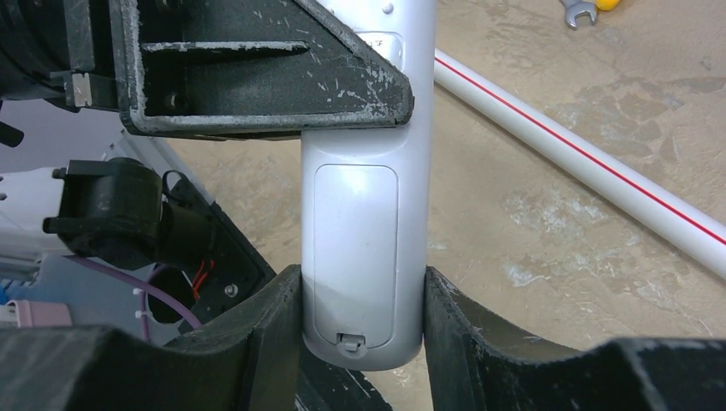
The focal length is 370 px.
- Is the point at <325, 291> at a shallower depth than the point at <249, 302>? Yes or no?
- no
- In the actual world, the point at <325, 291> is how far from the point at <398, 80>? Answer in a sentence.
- The vector from the point at <325, 291> to the point at <398, 80> has a length of 7.1 centimetres.
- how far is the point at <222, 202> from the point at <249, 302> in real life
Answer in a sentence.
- The direct distance between the point at <249, 302> and the point at <222, 202> works out to 36.5 centimetres.
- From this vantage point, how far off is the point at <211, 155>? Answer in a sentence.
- The range from the camera to the point at <211, 155> is 46.8 centimetres.
